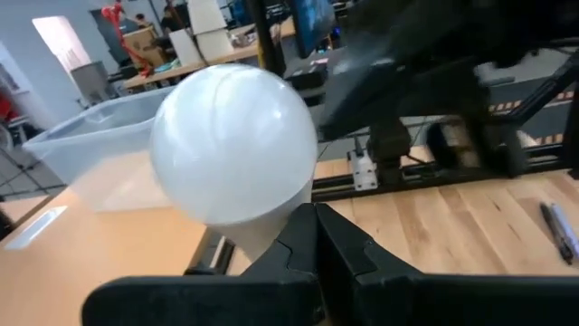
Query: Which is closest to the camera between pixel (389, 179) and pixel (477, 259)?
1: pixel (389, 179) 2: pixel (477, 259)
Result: 2: pixel (477, 259)
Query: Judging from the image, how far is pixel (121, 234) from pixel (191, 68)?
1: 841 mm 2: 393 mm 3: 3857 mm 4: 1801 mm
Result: 4: 1801 mm
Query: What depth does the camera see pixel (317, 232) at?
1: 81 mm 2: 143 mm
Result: 1: 81 mm
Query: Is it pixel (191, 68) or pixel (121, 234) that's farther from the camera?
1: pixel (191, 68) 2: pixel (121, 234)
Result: 1: pixel (191, 68)
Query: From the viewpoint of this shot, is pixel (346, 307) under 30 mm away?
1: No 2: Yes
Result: 1: No
